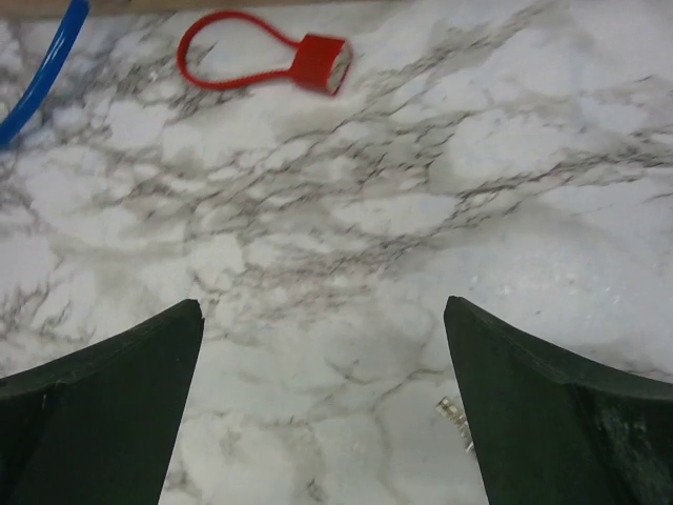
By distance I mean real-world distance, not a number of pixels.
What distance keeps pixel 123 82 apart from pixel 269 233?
0.611ft

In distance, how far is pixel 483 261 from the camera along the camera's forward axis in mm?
236

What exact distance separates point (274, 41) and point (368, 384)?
0.245 metres

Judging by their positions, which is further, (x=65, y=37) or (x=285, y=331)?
(x=65, y=37)

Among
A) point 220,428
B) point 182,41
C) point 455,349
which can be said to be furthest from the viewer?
point 182,41

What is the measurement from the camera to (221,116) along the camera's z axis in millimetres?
299

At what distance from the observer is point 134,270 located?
29.7 cm

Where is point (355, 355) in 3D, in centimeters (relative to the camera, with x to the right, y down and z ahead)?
(1.0, 6.0, 24.7)

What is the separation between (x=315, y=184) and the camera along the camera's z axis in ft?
0.889

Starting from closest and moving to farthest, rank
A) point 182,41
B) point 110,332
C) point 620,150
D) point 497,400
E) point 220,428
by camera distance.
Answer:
point 497,400 < point 620,150 < point 220,428 < point 110,332 < point 182,41

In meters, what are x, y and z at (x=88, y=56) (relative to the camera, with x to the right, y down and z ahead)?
(-0.211, -0.167, 0.344)

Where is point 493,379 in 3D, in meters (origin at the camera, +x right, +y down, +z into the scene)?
(0.038, 0.031, 0.102)

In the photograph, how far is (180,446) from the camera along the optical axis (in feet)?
0.874

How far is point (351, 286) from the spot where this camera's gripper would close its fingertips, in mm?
106

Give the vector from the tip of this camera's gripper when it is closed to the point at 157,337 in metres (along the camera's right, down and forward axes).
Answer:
(-0.044, 0.003, -0.037)

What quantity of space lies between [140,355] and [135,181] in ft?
0.807

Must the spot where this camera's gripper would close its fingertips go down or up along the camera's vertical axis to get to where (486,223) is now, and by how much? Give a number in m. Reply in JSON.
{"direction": "up", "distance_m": 0.038}

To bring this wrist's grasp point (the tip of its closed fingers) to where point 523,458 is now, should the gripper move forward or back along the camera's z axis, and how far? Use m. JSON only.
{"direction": "back", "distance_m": 0.062}

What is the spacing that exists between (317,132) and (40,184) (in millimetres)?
239

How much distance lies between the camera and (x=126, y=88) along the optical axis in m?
0.327

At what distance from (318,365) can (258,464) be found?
71mm

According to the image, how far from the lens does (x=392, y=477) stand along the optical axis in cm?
23.0

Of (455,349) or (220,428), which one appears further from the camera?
(220,428)

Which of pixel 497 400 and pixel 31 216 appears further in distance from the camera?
pixel 31 216

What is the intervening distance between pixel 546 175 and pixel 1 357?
409 millimetres

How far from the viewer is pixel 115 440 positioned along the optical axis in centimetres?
9.0

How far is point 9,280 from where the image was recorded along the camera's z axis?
327mm
